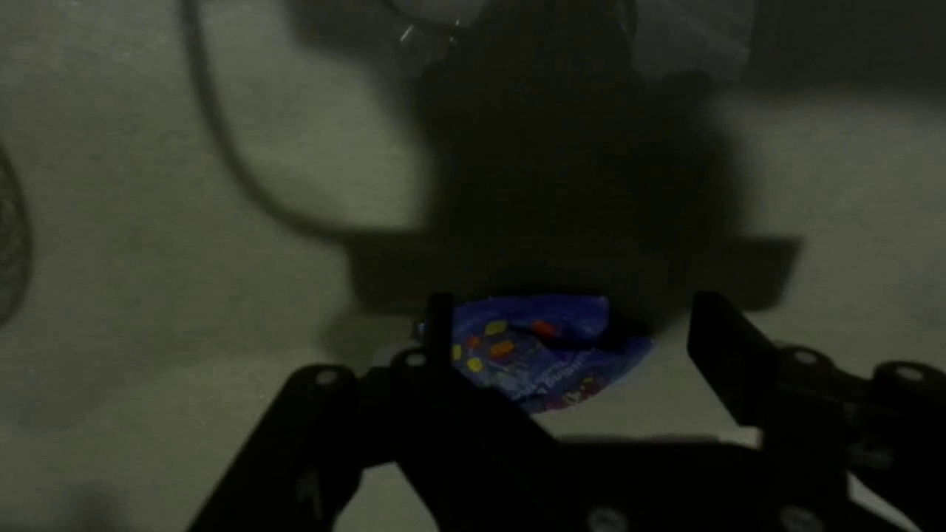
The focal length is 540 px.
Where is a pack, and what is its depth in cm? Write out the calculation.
Pixel: (543, 355)
Edge pixels: (549, 293), (552, 410)
Size in pixels = √((552 - 549)² + (410 - 293)²) = 117 px
Real size ≈ 4.0 cm
Depth = focal length × real size / size in pixels = 540 × 4.0 / 117 = 18.5 cm
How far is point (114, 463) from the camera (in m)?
0.267
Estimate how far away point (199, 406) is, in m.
0.239
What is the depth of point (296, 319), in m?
0.207
